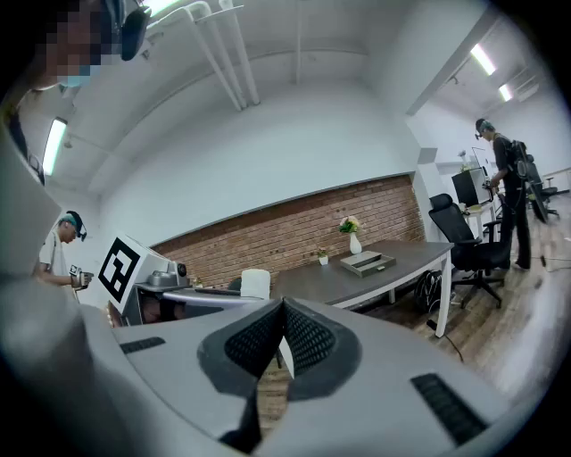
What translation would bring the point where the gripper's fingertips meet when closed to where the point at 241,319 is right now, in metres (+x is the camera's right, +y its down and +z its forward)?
(-0.019, -0.001, -0.039)

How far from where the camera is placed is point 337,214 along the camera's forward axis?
4.408 feet

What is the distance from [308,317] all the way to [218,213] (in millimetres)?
1407

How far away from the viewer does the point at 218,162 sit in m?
1.300

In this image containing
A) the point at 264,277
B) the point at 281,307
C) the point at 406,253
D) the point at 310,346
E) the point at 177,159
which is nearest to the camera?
the point at 310,346

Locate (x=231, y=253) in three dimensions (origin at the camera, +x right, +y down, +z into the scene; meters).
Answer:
(-0.579, 0.258, 1.382)

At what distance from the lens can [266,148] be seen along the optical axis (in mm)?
1279

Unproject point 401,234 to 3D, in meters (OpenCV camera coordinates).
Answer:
(1.360, 0.050, 1.285)

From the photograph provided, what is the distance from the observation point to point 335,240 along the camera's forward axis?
4.368ft

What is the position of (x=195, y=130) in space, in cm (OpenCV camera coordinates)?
(-117.9, -131.0, 134.3)

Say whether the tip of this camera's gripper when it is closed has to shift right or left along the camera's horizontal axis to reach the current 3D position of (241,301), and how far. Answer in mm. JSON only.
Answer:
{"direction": "left", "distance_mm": 34}

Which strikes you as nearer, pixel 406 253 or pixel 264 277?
pixel 264 277

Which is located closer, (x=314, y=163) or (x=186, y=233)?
(x=314, y=163)

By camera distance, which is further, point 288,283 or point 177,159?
point 177,159

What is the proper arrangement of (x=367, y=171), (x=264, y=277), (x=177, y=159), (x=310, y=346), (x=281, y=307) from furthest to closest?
(x=177, y=159) > (x=367, y=171) > (x=264, y=277) > (x=281, y=307) > (x=310, y=346)

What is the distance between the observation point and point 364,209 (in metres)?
1.330

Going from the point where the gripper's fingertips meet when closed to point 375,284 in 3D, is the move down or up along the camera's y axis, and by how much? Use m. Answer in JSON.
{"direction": "down", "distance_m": 0.203}

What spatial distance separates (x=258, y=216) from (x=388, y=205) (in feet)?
4.837

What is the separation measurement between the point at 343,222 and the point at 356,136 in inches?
40.28

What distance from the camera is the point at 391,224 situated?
4.272 ft

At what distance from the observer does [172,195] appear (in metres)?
1.312

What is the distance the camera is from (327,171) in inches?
48.72

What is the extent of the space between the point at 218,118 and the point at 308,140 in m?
1.218

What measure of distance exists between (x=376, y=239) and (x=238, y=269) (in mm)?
1521

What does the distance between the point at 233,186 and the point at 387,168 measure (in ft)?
5.502

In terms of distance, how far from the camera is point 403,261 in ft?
2.063

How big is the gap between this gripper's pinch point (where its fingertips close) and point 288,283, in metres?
0.899
